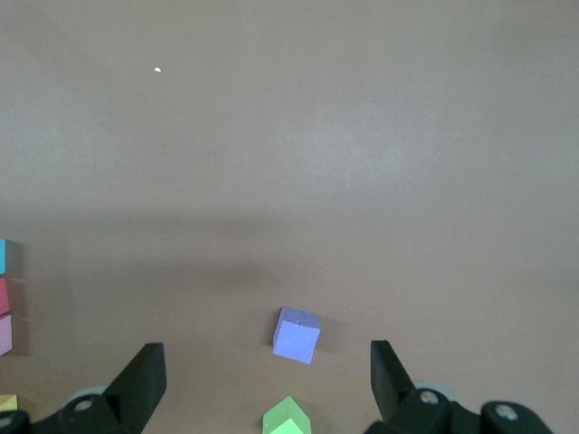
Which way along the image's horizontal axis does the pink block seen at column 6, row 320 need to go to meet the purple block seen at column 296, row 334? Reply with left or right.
right
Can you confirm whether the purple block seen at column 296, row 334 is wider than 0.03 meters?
yes
